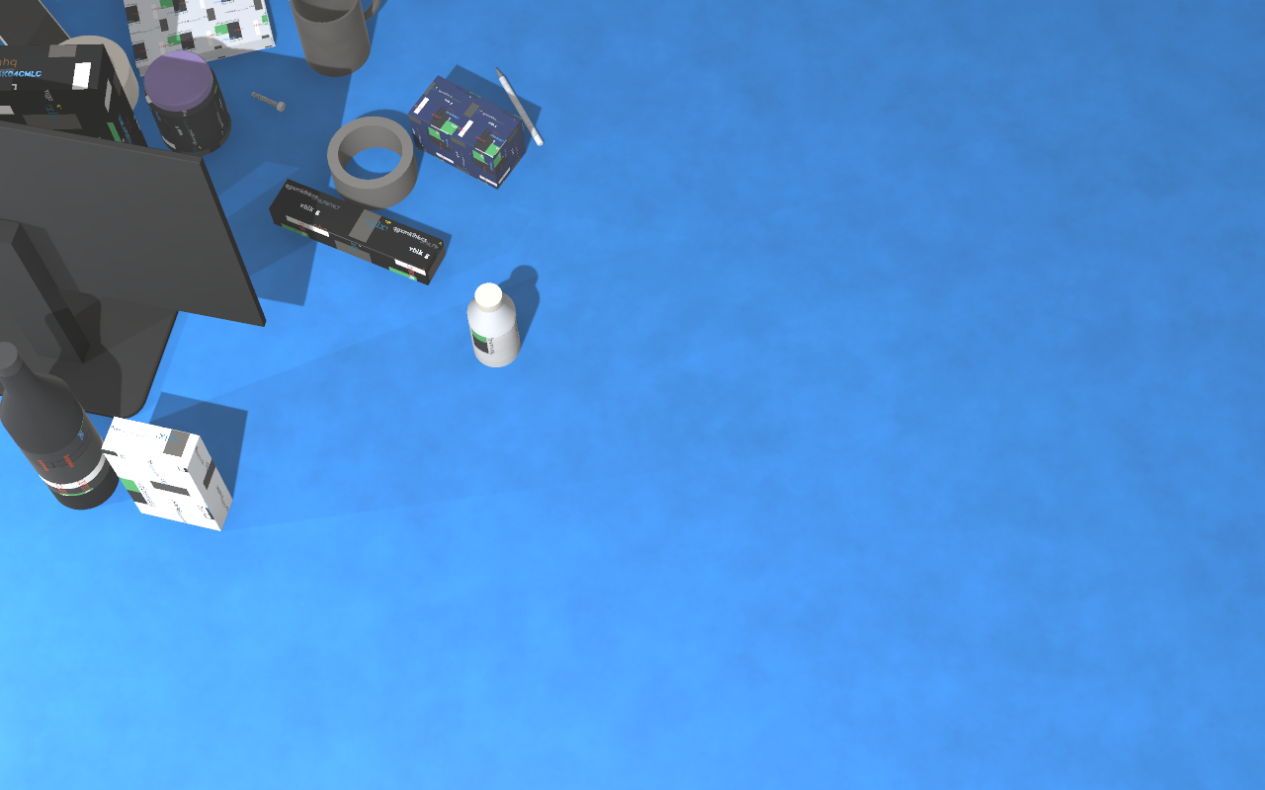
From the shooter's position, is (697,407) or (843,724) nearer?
(843,724)

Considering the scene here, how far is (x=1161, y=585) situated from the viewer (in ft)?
6.783

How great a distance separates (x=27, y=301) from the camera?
6.782 ft

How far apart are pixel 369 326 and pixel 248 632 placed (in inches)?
15.16

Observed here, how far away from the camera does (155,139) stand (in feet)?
7.655

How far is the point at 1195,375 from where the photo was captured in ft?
7.140

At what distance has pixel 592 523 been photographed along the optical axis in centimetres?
210.7

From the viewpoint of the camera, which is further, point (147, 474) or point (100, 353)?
point (100, 353)

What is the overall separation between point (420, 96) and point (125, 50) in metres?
0.378

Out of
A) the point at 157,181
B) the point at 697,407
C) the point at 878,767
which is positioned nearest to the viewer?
the point at 157,181

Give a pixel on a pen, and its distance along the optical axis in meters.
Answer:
(520,109), 2.337 meters

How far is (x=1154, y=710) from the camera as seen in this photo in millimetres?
2007

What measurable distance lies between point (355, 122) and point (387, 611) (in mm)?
601

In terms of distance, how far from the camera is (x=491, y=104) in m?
2.262

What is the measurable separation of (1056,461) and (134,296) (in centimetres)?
102.2

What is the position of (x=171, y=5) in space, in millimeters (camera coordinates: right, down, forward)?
(-574, -486, 2396)

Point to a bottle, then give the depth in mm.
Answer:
[54, 434], 1959 mm

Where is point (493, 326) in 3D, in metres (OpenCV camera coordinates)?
(-0.152, -0.075, 2.111)

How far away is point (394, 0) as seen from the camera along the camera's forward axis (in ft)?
7.939
